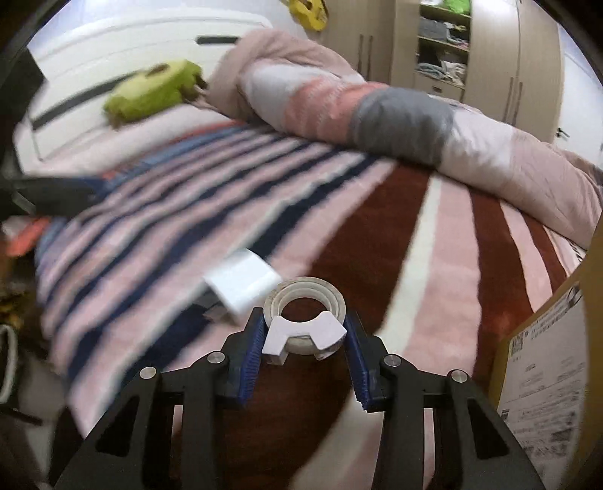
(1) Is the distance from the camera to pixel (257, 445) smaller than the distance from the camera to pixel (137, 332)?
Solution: yep
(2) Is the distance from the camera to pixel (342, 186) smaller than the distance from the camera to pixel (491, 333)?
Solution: nope
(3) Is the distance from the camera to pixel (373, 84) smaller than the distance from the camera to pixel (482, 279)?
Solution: nope
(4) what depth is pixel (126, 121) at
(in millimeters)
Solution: The camera is 451 mm from pixel (126, 121).
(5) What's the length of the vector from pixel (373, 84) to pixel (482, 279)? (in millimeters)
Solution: approx 512 mm
